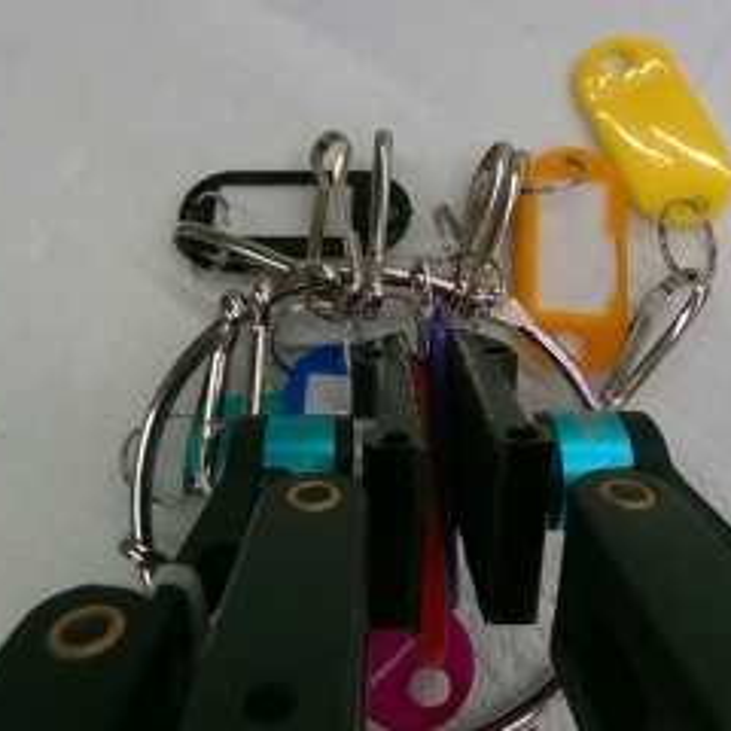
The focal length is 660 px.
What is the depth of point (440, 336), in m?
0.10
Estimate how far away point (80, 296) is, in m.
0.14
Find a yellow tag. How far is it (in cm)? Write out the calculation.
Location: (665, 150)
Opposite edges: (610, 154), (702, 107)
Size in the image = √((702 - 610)² + (154 - 107)²) = 103 px
Physical size ≈ 2.1 cm
Distance = focal length · physical size / size in the image = 660 · 2.1 / 103 = 13.5 cm
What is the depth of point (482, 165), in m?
0.13
